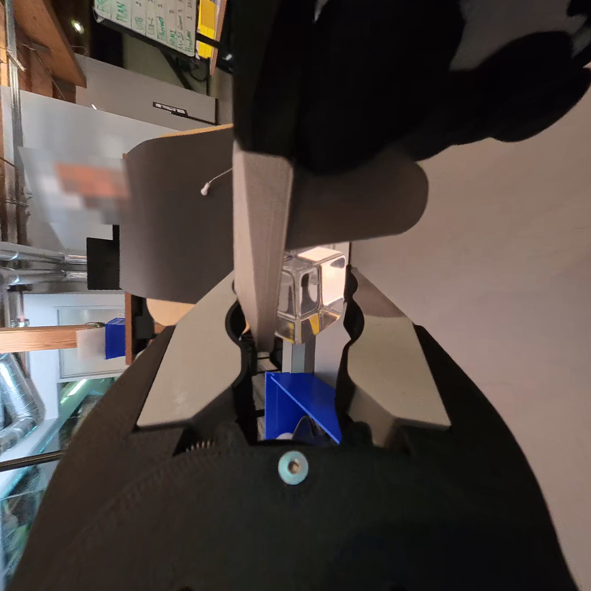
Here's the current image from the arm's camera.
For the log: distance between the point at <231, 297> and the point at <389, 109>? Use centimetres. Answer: roughly 8.3 centimeters
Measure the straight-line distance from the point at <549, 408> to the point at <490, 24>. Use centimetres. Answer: roughly 25.5 centimeters
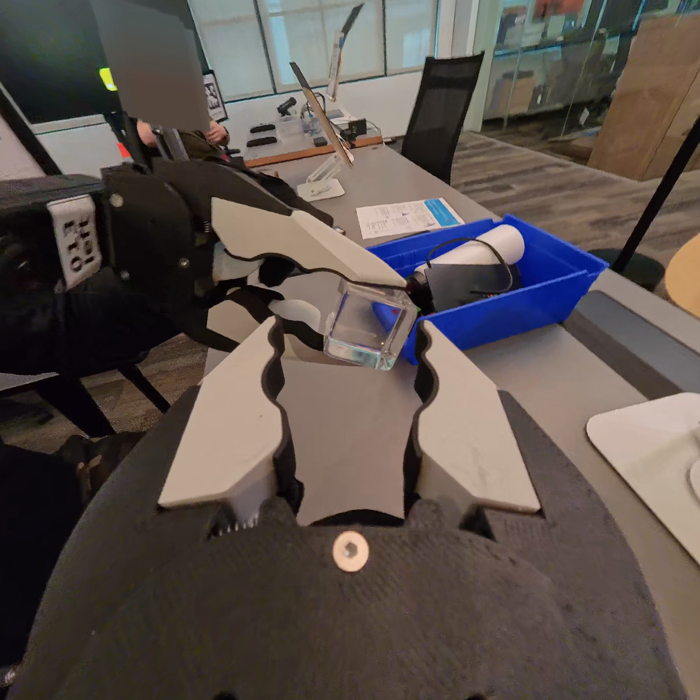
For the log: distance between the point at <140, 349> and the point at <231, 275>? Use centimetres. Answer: roughly 27.9 centimeters
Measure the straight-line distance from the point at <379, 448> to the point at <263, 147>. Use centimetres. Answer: roughly 193.5 centimeters
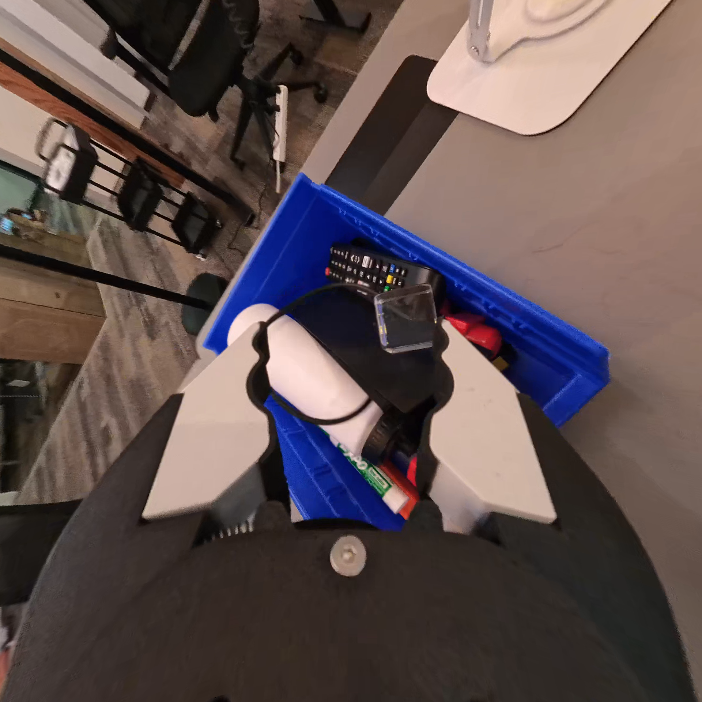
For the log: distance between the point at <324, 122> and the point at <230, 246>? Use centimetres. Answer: roughly 82.3 centimeters
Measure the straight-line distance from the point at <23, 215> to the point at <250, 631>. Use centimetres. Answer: roughly 456.3 centimeters
